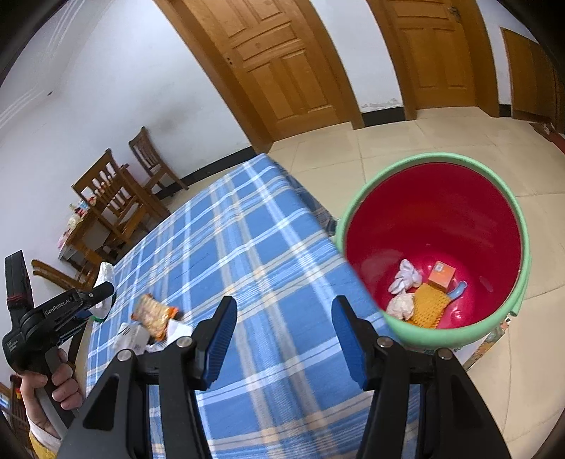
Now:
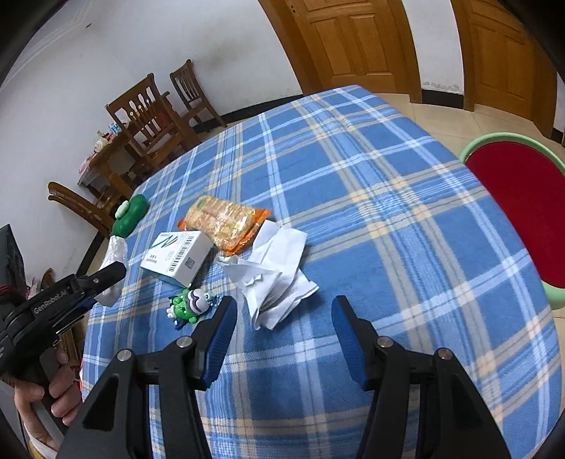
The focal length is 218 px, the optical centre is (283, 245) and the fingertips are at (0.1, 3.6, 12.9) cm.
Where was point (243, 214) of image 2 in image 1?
[162, 311]
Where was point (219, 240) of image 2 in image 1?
[152, 331]
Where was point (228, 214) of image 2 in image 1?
[155, 312]
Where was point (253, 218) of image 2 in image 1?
[168, 314]
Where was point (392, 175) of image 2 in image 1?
[256, 265]
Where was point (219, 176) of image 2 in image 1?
[156, 272]
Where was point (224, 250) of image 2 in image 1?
[155, 337]
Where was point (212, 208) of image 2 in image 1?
[146, 306]
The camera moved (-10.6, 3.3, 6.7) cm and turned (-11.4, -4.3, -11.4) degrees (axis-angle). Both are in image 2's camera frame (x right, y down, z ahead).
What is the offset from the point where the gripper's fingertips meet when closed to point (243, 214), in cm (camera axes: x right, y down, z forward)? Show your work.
Match in image 1: (162, 311)
Lens distortion: too large to triangulate
Depth ~ 18.5 cm
Right of the camera = (x - centre x) * depth / focal length = (243 - 283) * 18.5 / 218 = -3.4 cm
Down from the camera = (y - centre y) * depth / focal length = (214 - 245) * 18.5 / 218 = -2.6 cm
From the fingertips = (right, down, depth) - fingertips = (-3.4, -2.6, 18.5) - (0.1, 3.6, 12.9) = (-3.5, -6.2, 5.6) cm
Is that point where the fingertips would close? no
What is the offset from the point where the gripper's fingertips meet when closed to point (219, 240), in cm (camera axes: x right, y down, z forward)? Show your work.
Match in image 1: (152, 331)
Lens distortion: too large to triangulate
Depth ~ 18.2 cm
Right of the camera ~ -5.5 cm
Down from the camera ~ -0.4 cm
From the fingertips = (right, down, depth) - fingertips = (-5.5, -0.4, 18.2) - (0.1, 3.6, 12.9) = (-5.6, -4.0, 5.3) cm
Is that point where the fingertips would close? no
